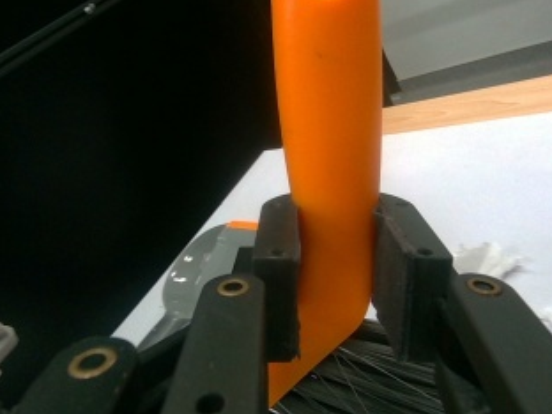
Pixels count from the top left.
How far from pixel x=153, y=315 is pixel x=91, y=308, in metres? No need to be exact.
0.12 metres.
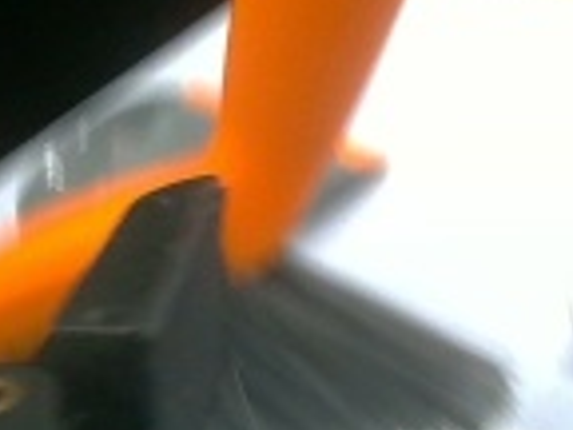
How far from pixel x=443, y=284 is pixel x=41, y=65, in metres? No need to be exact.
0.41 metres.
